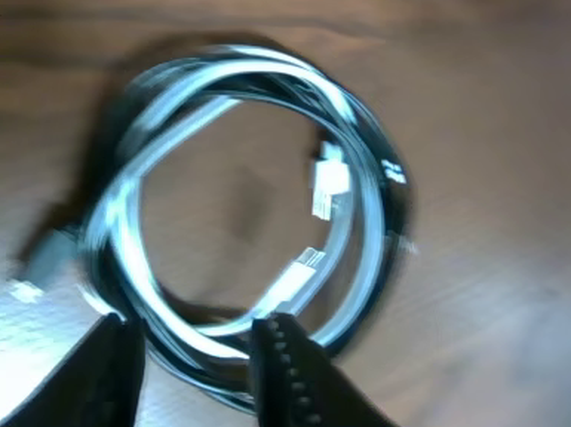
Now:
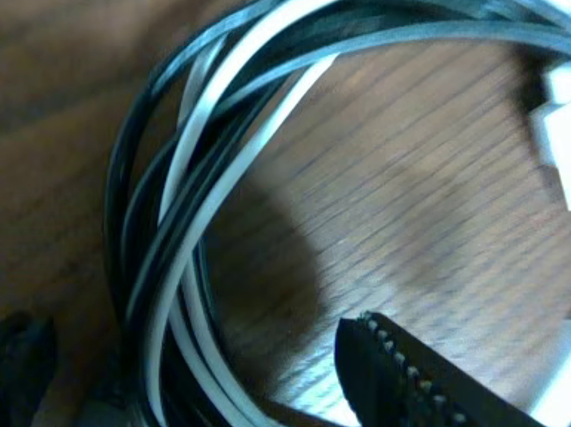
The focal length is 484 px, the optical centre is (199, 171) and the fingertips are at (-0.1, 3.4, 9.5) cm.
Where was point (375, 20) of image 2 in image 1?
[261, 87]
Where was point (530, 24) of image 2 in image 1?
[327, 118]
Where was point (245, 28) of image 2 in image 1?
[201, 68]
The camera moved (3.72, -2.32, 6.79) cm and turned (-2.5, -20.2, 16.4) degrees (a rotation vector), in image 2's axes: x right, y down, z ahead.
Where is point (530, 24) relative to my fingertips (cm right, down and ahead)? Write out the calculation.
Same point in image 1: (327, 118)
Lens distortion: small, but the point shifts too little to triangulate reliably
Depth by eye ≈ 10.5 cm
Right of the camera = (x − centre x) × depth ÷ focal length = (530 − 199) × 10.5 ÷ 484 = 7.2 cm
Down from the camera = (y − centre y) × depth ÷ focal length = (24 − 171) × 10.5 ÷ 484 = -3.2 cm
Offset = (right, down, depth) − fingertips = (7.2, -3.2, 10.5) − (-0.1, 3.4, 9.5) = (7.3, -6.6, 1.0) cm
Between the fingers? no
